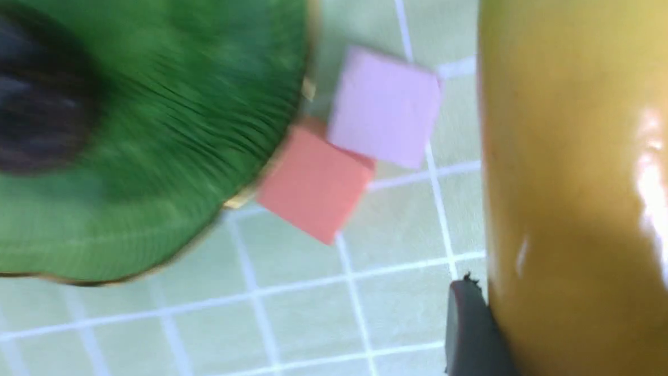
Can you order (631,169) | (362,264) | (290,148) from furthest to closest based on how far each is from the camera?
(362,264) → (290,148) → (631,169)

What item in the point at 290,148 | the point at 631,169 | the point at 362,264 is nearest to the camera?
the point at 631,169

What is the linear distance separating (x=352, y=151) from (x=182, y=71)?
8.7cm

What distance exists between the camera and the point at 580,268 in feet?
0.27

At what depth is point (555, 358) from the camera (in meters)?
0.08

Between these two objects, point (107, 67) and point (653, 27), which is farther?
point (107, 67)

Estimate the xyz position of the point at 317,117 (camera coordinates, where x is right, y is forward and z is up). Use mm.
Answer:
(-7, 226, 31)

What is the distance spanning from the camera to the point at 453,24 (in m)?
0.21

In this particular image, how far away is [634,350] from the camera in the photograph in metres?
0.08

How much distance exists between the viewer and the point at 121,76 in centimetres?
23.1

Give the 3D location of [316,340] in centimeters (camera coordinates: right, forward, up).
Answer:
(-0.9, 25.9, -7.7)

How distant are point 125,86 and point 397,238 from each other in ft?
0.46

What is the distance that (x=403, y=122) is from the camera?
0.623 feet

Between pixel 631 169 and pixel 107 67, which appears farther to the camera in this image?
pixel 107 67

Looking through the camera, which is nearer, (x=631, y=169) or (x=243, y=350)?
(x=631, y=169)

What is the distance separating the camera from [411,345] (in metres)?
0.25

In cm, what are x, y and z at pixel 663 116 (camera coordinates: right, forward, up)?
(5.0, 7.7, 1.1)

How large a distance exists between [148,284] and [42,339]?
0.07 metres

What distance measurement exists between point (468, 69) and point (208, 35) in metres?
0.11

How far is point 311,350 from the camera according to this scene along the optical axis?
26.1 centimetres

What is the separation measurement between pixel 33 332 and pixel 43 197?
0.09m

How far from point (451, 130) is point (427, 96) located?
4.0 centimetres

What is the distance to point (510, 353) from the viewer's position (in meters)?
0.09
